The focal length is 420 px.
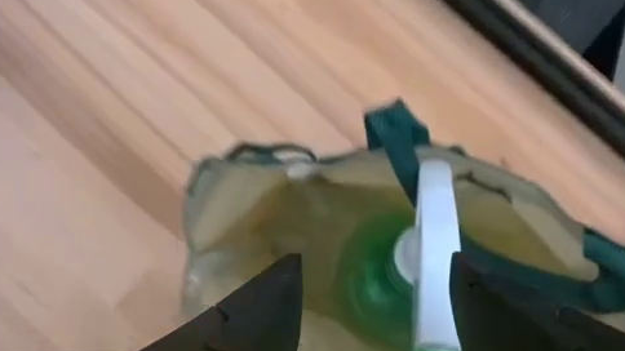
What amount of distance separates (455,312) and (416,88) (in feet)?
0.822

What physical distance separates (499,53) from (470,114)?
55 mm

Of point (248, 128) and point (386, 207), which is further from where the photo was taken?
point (248, 128)

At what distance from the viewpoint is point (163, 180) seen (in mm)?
319

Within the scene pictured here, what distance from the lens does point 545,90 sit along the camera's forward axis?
31.8 centimetres

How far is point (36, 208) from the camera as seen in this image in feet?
1.050

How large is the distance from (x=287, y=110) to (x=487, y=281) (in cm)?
25.7

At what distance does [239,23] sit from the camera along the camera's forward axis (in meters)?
0.336

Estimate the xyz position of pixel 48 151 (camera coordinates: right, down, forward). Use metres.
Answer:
(-0.197, -0.017, 0.326)

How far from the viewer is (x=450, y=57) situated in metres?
0.325

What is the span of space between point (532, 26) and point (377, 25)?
0.389ft

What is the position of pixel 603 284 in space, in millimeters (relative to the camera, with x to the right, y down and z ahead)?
(121, 45, 162)

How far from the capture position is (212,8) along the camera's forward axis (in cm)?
33.9

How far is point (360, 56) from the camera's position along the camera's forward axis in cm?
32.8

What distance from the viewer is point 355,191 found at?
0.166 meters

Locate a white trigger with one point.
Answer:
[411,274]

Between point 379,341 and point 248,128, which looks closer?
point 379,341

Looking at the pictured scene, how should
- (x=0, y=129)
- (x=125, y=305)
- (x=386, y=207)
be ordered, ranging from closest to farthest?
(x=386, y=207) → (x=125, y=305) → (x=0, y=129)
